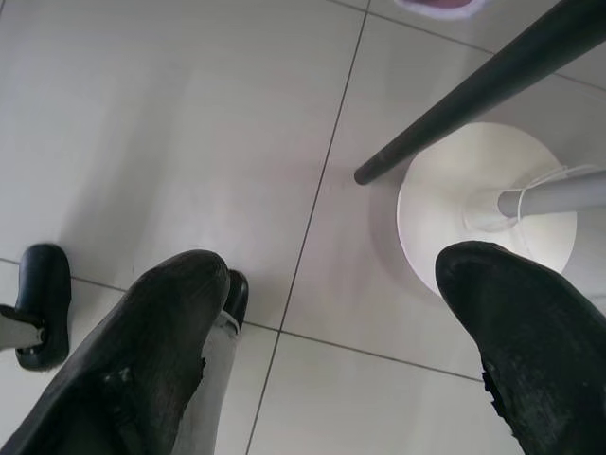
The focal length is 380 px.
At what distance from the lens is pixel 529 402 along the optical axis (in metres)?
0.07

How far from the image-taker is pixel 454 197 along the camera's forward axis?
2.027 ft

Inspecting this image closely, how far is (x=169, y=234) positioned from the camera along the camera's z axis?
24.31 inches

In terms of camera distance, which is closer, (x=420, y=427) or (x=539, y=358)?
(x=539, y=358)

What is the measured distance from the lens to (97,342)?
0.06 meters

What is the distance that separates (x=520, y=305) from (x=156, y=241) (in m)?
0.61

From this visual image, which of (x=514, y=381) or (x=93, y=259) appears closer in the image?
(x=514, y=381)

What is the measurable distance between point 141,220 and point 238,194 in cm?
16.1

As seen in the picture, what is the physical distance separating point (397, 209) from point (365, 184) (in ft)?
0.22

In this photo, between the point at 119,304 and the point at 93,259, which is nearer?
the point at 119,304

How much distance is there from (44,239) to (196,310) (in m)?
0.66

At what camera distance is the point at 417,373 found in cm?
63.6

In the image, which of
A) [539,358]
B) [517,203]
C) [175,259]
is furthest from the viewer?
[517,203]

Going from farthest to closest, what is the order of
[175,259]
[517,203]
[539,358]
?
[517,203], [175,259], [539,358]

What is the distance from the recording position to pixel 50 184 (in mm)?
611

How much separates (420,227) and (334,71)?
0.31 metres

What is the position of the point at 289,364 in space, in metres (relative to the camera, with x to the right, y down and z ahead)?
(-0.025, 0.230, 0.617)

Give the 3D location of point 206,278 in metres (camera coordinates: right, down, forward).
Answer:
(-0.023, 0.013, 0.089)

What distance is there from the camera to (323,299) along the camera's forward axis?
0.64m

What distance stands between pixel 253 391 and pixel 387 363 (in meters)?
0.23

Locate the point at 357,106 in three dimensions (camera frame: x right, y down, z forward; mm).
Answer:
(93, -204, 671)

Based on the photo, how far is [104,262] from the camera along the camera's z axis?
0.61 m

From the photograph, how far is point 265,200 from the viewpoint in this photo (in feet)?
2.10
